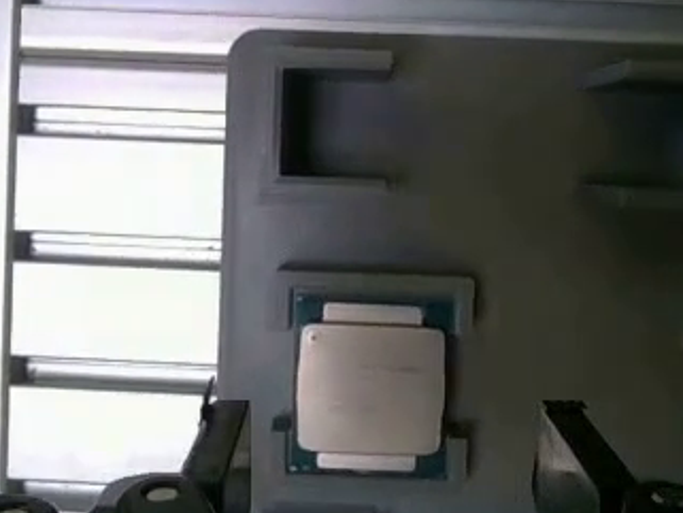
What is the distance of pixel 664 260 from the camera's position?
257mm

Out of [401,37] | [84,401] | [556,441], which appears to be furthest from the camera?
[84,401]

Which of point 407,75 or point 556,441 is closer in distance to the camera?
point 556,441

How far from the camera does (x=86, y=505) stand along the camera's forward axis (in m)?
0.277

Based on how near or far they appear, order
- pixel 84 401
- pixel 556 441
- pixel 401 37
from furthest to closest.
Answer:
1. pixel 84 401
2. pixel 401 37
3. pixel 556 441

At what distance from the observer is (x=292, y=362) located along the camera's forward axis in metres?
0.259

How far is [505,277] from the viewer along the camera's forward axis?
257mm

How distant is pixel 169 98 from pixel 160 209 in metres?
0.035

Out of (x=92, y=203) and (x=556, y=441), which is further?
(x=92, y=203)

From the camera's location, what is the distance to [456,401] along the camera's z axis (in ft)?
0.862

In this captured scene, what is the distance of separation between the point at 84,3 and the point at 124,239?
0.075 meters

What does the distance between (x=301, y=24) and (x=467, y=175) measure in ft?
0.226

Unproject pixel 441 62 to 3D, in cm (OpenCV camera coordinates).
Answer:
(3.0, -5.8, 24.9)

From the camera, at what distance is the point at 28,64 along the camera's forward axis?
256 millimetres

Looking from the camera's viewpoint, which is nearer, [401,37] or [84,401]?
[401,37]

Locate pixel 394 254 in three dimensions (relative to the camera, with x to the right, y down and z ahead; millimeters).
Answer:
(16, -1, 256)

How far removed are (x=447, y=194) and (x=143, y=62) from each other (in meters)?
0.102

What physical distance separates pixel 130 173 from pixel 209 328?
5.5 centimetres

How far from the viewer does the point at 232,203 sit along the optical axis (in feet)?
0.834

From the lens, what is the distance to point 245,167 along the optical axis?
9.93 inches

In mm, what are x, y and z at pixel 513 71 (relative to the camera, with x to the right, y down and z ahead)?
(52, -56, 249)

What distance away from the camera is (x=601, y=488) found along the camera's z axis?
0.117 metres

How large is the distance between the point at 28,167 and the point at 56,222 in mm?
19
